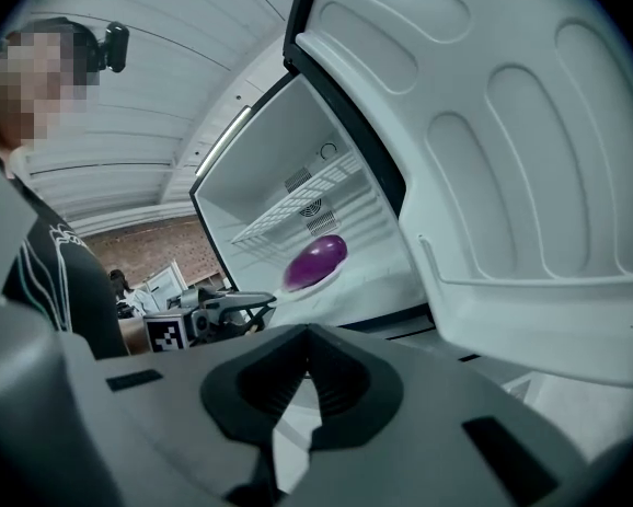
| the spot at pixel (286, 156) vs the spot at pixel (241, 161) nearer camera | the spot at pixel (241, 161) |
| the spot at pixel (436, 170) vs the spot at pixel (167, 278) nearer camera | the spot at pixel (436, 170) |
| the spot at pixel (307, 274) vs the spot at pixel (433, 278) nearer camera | the spot at pixel (433, 278) |
